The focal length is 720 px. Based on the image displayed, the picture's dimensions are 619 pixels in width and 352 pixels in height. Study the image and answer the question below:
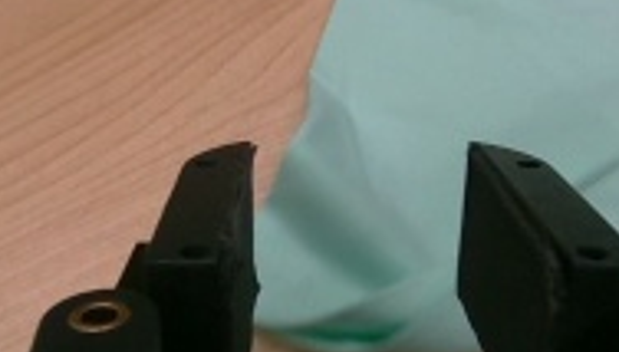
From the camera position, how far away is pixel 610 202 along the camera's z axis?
0.534 ft

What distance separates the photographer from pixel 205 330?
0.078 metres

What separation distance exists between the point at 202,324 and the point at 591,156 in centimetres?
12.2

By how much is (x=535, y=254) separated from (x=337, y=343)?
0.230 ft

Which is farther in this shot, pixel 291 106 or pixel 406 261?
pixel 291 106

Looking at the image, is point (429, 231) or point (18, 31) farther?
point (18, 31)

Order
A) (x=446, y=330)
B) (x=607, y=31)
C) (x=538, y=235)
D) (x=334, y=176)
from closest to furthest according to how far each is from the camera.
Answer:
(x=538, y=235)
(x=446, y=330)
(x=334, y=176)
(x=607, y=31)

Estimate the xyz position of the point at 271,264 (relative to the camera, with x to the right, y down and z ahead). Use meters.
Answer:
(-0.008, 0.019, 0.154)

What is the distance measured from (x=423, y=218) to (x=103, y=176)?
75 millimetres

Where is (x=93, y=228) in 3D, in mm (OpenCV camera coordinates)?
(-49, 12, 162)

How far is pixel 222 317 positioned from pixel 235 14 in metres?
0.131

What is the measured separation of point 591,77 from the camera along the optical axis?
0.180 m

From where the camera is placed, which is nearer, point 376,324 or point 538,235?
point 538,235

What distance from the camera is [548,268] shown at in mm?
80

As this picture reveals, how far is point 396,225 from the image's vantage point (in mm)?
159

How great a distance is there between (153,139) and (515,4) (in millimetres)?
102

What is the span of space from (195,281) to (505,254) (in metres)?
0.041

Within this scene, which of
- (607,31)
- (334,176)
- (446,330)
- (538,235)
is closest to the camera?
(538,235)

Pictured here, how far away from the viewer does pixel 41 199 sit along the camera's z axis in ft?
0.544

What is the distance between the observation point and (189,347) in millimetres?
78

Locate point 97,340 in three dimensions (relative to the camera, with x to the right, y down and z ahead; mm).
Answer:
(-21, 16, 69)

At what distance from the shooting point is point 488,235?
0.323 ft

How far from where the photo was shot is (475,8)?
7.58 inches
